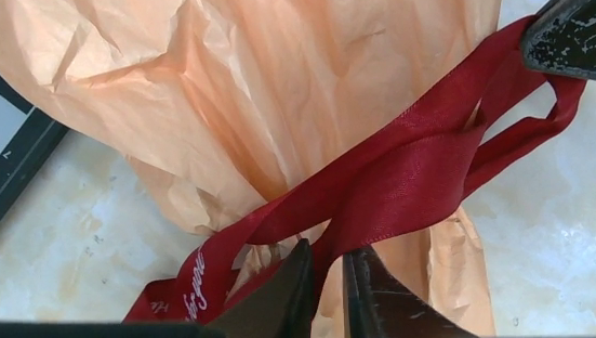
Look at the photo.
(1) Okay, the point at x=376, y=91 versus the point at x=427, y=130: which one's closer to the camera?
Solution: the point at x=427, y=130
(2) Between the point at x=427, y=130 and the point at x=376, y=91, what's the distance?
Solution: 43 mm
(3) What's the camera's distance to the point at x=5, y=66?
Solution: 131 mm
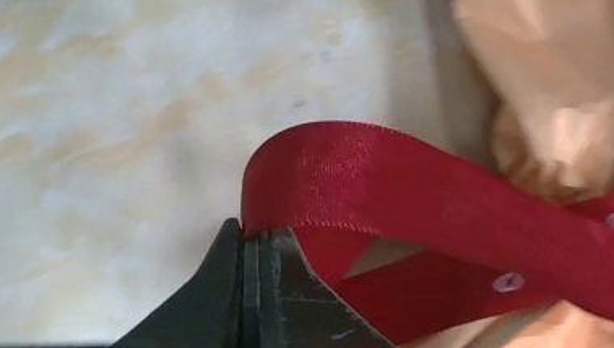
(4) Okay, the point at x=121, y=114 versus the point at x=312, y=139: which one's closer to the camera?
Solution: the point at x=312, y=139
(5) Between the point at x=121, y=114 and the point at x=580, y=256, what's the distance?
Solution: 135 mm
(6) What's the camera's distance to the point at x=369, y=182?
Solution: 147 mm
